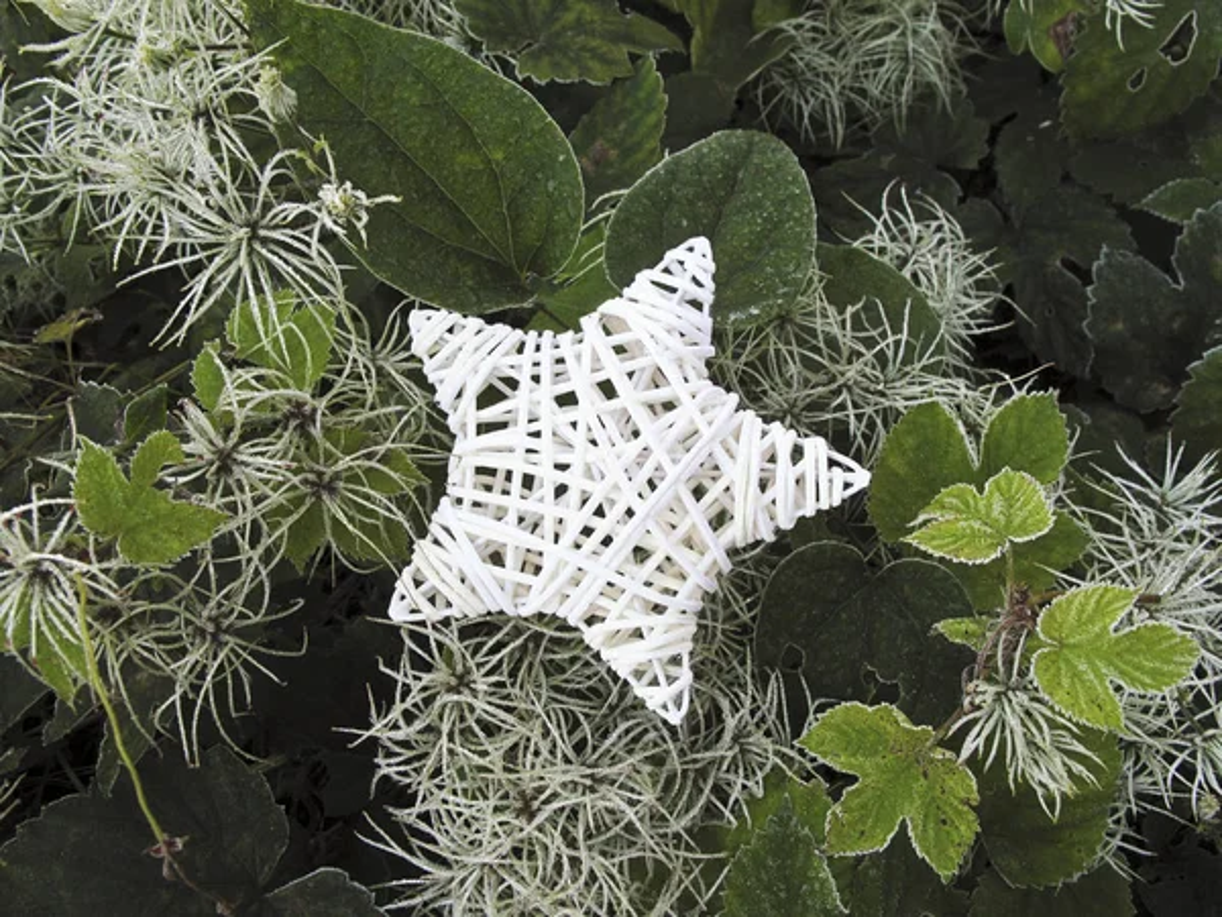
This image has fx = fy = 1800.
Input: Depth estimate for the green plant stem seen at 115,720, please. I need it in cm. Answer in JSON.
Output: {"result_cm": 56.2}
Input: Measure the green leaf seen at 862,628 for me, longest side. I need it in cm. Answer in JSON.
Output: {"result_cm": 7.8}
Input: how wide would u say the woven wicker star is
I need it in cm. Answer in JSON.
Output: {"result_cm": 13.3}
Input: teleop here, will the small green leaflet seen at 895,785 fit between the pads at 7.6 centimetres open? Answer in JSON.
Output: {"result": true}
